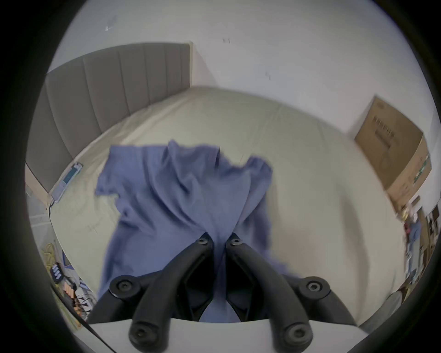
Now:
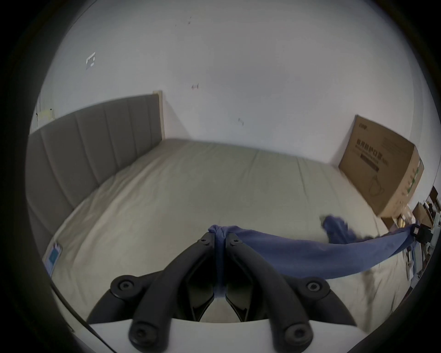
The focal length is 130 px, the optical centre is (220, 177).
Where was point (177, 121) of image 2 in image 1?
[206, 71]
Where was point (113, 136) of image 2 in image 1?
[148, 73]
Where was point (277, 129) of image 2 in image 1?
[301, 88]
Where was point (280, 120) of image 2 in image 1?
[305, 82]
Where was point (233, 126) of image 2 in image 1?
[261, 79]
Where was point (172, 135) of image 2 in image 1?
[200, 82]
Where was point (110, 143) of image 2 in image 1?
[145, 78]
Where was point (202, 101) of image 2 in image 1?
[233, 54]
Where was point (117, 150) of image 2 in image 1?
[150, 86]
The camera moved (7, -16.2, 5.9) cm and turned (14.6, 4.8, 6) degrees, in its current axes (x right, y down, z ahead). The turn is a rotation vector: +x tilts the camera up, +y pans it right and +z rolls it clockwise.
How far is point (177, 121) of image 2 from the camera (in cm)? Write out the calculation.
Match in image 1: (206, 71)
Lens distortion: too large to triangulate
Depth by eye ~ 89.0 cm
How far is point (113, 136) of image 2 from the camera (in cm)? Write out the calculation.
Match in image 1: (148, 73)
Lens distortion: too large to triangulate
Depth by eye ~ 48.5 cm
